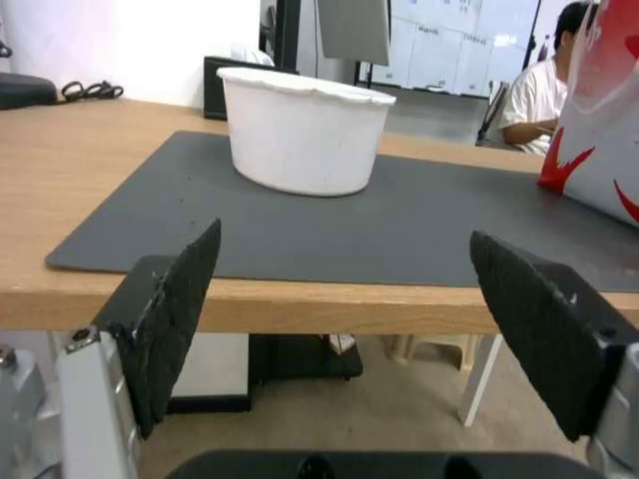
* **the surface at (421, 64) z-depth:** 286 cm
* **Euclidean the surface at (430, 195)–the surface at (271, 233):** 26 cm
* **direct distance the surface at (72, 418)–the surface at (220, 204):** 28 cm
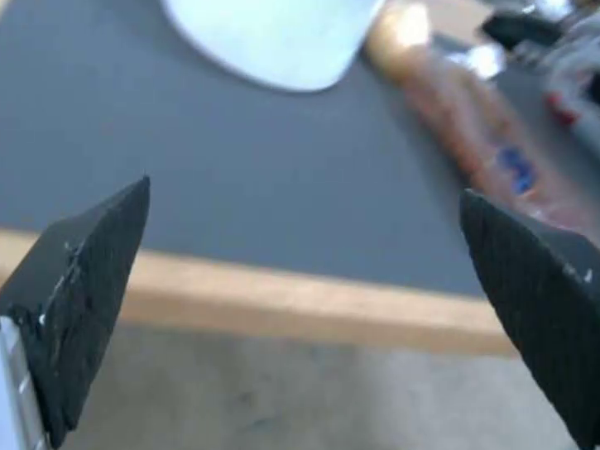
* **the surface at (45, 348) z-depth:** 7 cm
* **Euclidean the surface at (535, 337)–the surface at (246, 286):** 15 cm
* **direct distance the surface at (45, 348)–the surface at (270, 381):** 101 cm
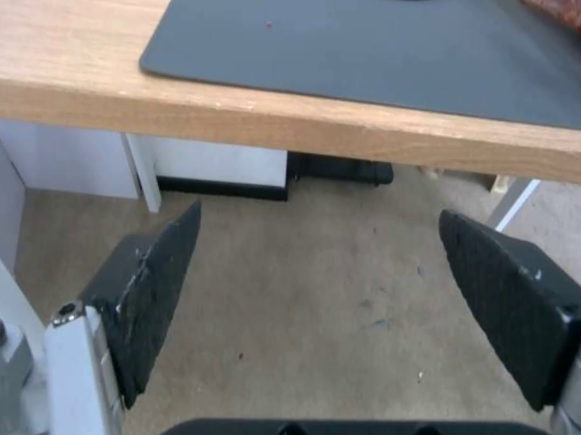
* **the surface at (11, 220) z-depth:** 98 cm
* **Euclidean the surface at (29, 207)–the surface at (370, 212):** 120 cm
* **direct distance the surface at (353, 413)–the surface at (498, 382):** 44 cm
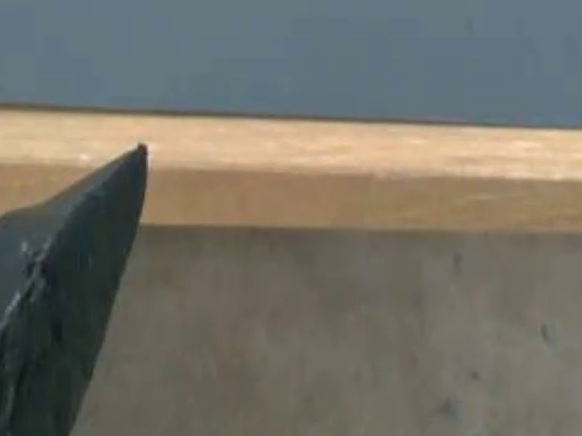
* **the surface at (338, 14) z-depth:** 24 cm
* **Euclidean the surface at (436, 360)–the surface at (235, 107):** 86 cm
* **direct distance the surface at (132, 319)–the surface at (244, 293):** 19 cm
